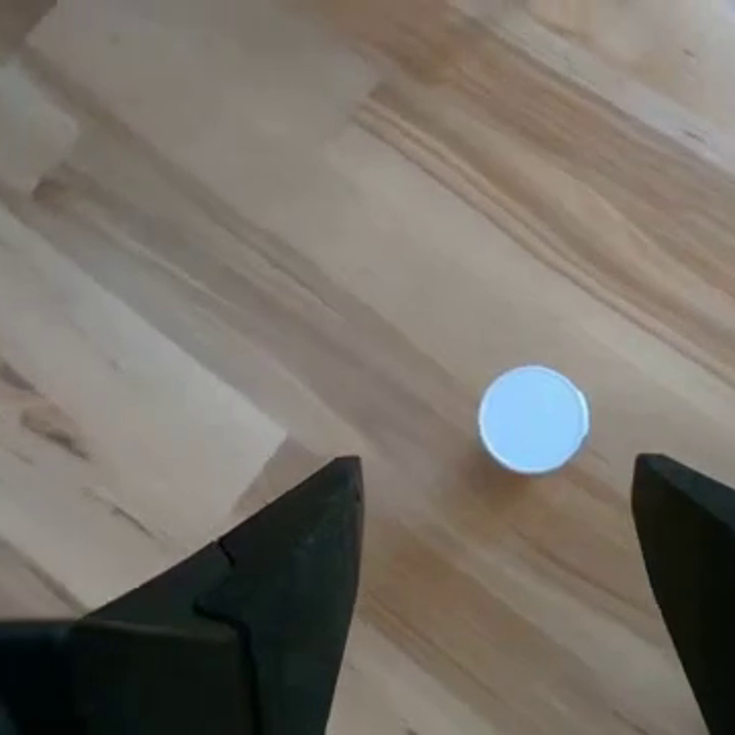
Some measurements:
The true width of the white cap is 27 millimeters.
